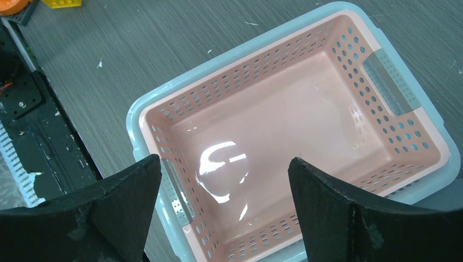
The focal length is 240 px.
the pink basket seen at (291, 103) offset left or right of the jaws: 10.0cm to the right
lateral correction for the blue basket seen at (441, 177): right
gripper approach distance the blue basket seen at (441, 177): 4.8cm
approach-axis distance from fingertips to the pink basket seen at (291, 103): 18.5cm
